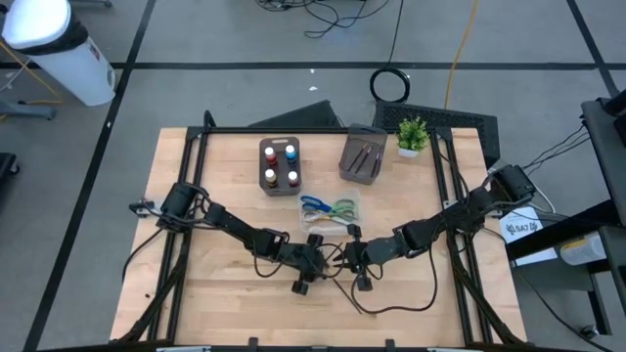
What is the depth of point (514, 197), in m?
0.67
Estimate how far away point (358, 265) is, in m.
0.75
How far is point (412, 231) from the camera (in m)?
0.77
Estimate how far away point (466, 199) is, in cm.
68.8
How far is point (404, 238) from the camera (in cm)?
75.6
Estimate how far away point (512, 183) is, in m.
0.67
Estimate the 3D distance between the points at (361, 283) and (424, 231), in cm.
20.0
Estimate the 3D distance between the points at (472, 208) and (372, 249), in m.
0.26
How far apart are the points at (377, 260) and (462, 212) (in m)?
0.24
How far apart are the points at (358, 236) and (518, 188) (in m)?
0.39
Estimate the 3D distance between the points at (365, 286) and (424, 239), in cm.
18.7
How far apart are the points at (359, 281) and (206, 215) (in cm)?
40.3
